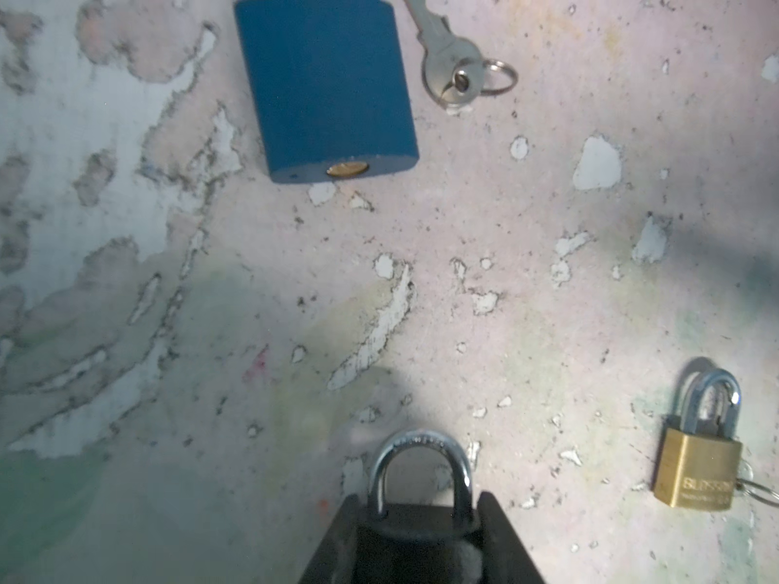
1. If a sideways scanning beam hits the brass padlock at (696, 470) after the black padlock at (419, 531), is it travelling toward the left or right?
Right.
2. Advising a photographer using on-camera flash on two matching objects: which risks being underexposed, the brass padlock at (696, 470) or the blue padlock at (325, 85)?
The brass padlock.
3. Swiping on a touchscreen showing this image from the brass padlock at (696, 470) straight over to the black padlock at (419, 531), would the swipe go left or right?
Left.
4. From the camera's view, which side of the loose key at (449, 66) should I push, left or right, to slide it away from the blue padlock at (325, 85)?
Left.
